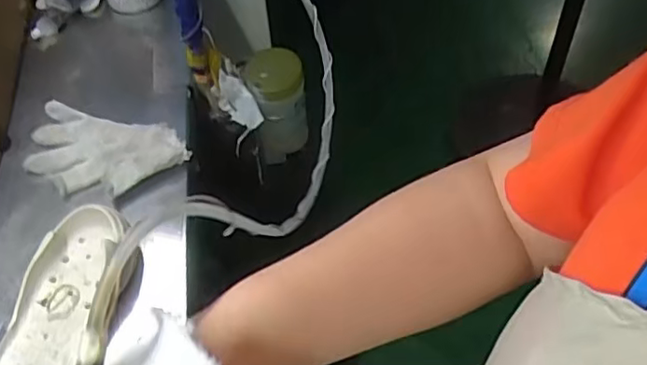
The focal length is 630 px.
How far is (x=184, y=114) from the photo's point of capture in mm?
783

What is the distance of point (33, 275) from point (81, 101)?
321mm

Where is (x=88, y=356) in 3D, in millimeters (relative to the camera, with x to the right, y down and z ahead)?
(-87, 64, 228)

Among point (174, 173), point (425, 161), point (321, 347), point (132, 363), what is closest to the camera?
point (132, 363)

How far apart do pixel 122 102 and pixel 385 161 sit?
0.888 meters

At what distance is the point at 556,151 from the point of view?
0.981 ft

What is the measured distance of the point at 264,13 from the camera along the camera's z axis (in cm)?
119.2

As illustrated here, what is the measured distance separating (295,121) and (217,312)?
642 mm

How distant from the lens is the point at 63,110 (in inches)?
28.02

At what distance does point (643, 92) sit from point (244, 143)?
2.089 feet

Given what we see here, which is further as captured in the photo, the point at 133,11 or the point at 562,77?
the point at 562,77

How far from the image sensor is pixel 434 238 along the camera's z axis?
1.108ft

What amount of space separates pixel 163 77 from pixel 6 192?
22.7cm

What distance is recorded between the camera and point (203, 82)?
2.535 feet

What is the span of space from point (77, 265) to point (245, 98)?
0.342 meters

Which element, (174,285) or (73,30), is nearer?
(174,285)

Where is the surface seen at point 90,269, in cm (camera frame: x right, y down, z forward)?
(-21.9, 8.2, 57.9)

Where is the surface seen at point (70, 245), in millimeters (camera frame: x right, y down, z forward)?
(-245, 61, 597)

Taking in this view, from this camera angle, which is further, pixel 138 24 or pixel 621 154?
pixel 138 24

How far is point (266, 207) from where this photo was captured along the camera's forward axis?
96.4 centimetres

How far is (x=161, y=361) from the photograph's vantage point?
0.246 m

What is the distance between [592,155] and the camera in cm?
27.9

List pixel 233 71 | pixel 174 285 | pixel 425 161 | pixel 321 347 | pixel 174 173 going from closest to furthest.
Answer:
pixel 321 347 < pixel 174 285 < pixel 174 173 < pixel 233 71 < pixel 425 161
